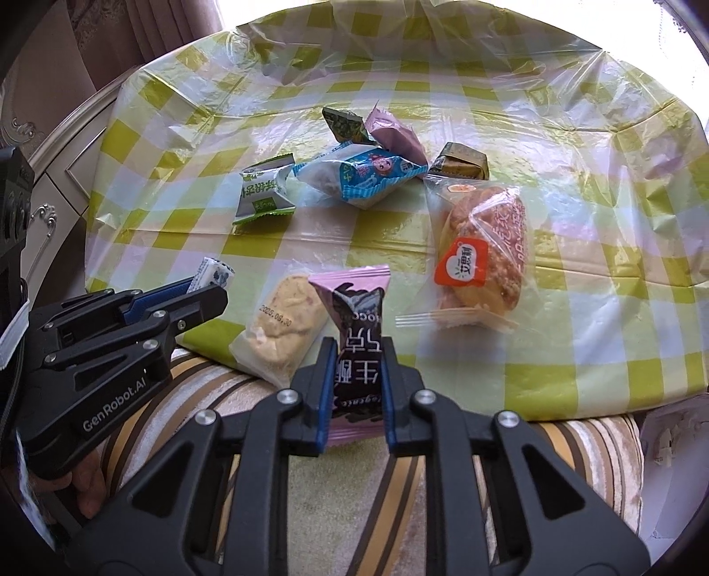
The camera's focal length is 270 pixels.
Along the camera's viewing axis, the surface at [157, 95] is 0.278 m out.
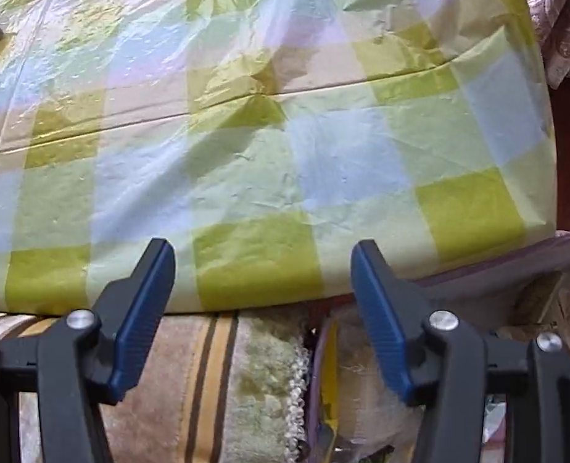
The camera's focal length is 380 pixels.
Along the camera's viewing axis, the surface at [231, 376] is 0.148 m out.
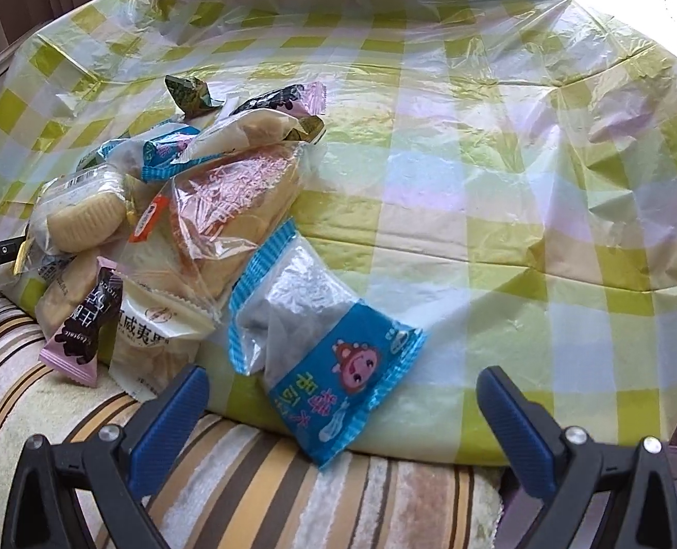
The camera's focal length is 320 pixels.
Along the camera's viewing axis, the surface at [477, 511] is 0.108 m out.
